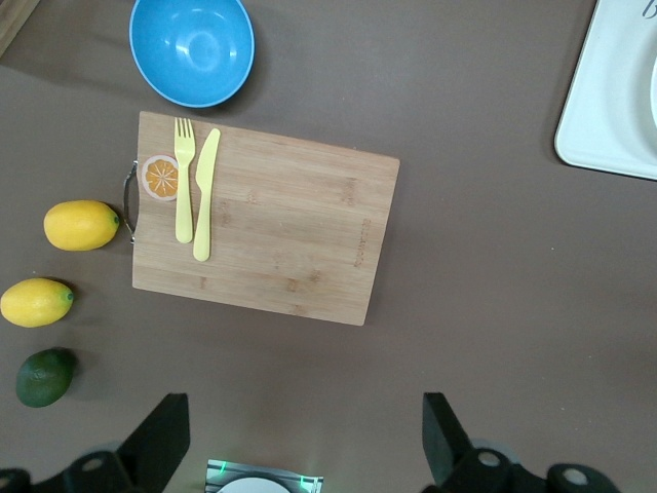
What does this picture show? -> A robot's view of a grey table with a wooden cutting board holding a pale yellow fork and knife, surrounded by two lemons, a dark green fruit, a blue bowl and part of a white tray.
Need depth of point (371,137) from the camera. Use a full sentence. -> Point (371,137) has a depth from the camera of 508 mm.
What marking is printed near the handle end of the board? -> An orange citrus slice
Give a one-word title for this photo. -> Tabletop
